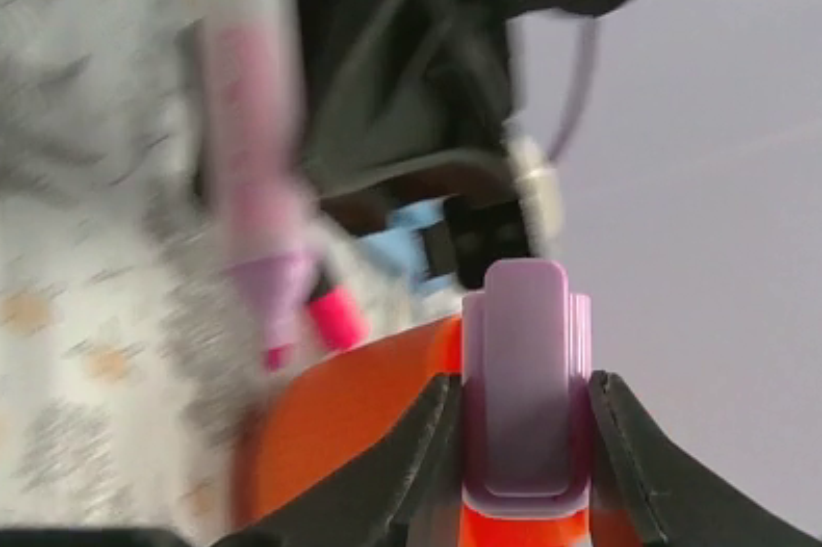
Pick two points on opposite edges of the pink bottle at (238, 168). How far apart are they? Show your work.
Physical size ≈ 2.0 cm
Endpoints: (208, 171), (291, 163)
Size in pixels = √((291 - 208)² + (171 - 163)²) = 83 px
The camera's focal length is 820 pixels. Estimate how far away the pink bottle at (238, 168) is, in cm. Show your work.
Depth = focal length · physical size / size in pixels = 820 · 2.0 / 83 = 19.8 cm
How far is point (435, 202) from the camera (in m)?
0.342
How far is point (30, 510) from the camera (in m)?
0.232
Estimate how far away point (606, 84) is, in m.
0.793
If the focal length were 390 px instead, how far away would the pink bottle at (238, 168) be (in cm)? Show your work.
Depth = focal length · physical size / size in pixels = 390 · 2.0 / 83 = 9.4 cm
